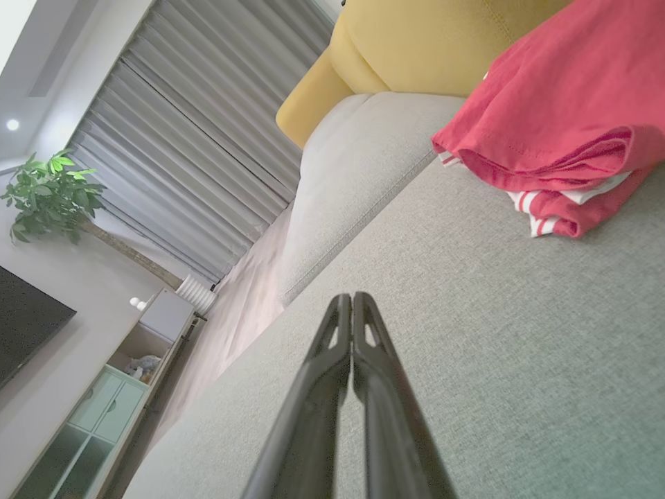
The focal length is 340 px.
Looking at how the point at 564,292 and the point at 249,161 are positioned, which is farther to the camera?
the point at 249,161

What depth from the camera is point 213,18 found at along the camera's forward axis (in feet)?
10.402

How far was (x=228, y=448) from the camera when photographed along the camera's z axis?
12.73 inches

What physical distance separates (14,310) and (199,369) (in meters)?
1.301

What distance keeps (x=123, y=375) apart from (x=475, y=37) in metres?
2.570

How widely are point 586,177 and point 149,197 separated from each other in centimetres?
418.9

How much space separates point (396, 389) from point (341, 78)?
9.105 ft

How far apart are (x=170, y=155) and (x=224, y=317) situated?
192.2 cm

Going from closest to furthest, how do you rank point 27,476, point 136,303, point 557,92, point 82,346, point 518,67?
point 557,92, point 518,67, point 27,476, point 82,346, point 136,303

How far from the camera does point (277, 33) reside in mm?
3226

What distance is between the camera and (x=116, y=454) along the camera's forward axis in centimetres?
182.7

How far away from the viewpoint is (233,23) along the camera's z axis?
3.192 metres

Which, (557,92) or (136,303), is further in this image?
(136,303)

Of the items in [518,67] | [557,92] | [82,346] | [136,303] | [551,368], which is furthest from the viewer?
[136,303]

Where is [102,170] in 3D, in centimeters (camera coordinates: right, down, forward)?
(-235.7, -80.3, 365.0)

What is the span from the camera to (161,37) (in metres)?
3.217

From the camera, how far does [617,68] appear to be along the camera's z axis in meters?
0.182

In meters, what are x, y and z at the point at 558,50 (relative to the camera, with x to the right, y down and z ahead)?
(0.139, -0.122, 0.208)

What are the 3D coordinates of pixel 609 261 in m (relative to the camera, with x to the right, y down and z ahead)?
(0.135, 0.006, 0.158)

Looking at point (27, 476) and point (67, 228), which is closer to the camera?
point (27, 476)

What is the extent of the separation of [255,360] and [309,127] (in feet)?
8.491

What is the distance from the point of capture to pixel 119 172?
3.660 m

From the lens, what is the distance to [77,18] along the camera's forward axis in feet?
9.591
